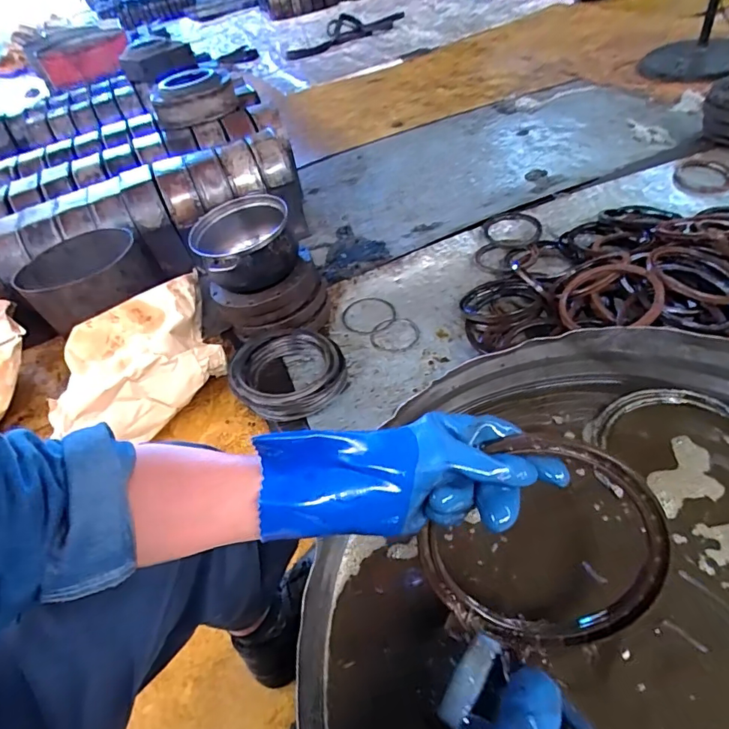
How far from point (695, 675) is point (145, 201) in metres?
1.406

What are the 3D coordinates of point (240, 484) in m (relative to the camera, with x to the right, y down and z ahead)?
(-0.087, 0.084, 0.333)

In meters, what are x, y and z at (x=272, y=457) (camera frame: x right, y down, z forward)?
(-0.063, 0.064, 0.327)

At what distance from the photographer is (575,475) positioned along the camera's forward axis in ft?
1.655

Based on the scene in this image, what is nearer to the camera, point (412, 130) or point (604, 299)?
point (604, 299)

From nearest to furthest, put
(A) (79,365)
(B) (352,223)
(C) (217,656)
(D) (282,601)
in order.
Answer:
(D) (282,601) → (C) (217,656) → (A) (79,365) → (B) (352,223)

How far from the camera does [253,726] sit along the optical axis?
645 mm

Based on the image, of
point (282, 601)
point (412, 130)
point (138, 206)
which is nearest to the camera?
point (282, 601)

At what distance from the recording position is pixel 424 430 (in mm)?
351

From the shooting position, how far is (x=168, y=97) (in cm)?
149.9

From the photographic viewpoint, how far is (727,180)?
1.395 meters

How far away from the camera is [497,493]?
13.24 inches

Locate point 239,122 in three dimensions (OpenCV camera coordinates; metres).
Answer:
(-0.392, -0.760, 1.498)

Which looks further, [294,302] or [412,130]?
[412,130]

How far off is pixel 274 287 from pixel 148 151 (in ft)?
2.913

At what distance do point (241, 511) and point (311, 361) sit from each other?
28.29 inches

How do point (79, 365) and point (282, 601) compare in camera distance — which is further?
point (79, 365)

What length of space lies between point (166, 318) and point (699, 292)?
107.2 cm

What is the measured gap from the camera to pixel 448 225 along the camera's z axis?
1.405 m

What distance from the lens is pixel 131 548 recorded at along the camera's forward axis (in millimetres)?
322

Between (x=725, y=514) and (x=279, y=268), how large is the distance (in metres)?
0.838

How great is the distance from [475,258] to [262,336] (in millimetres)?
584

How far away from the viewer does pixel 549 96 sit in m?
2.062
